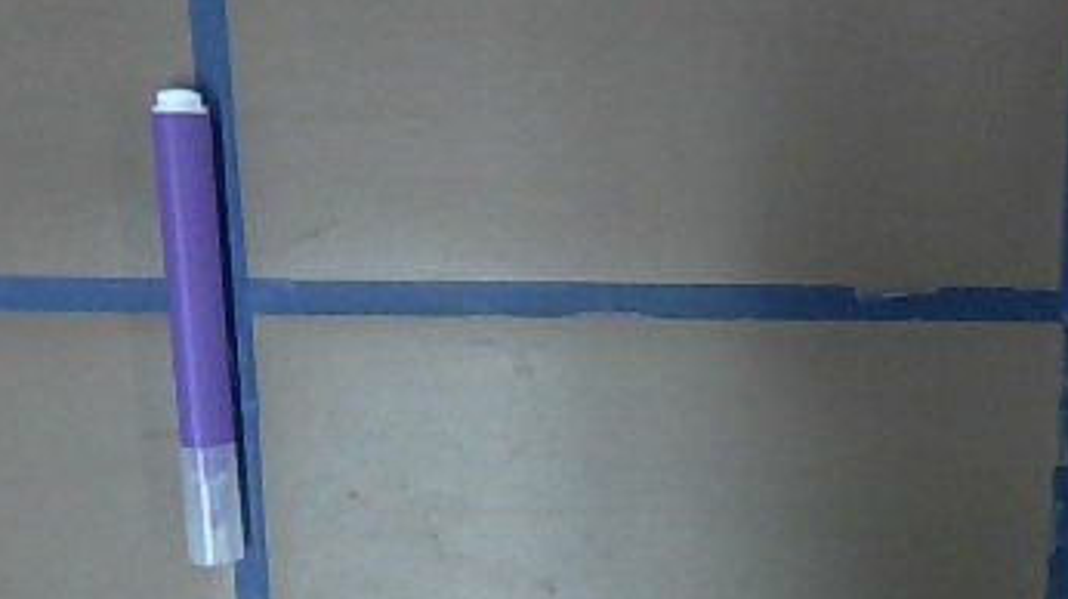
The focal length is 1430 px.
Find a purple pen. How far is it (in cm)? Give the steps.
Position in the image: (183, 137)
Endpoints: (179, 87), (218, 564)
Apparent size = √((218 − 179)² + (564 − 87)²) = 479 px
True size ≈ 13.5 cm
Distance = focal length × true size / apparent size = 1430 × 13.5 / 479 = 40.3 cm
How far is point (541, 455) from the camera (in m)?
0.42
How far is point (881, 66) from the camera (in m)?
0.39
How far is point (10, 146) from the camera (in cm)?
39.9
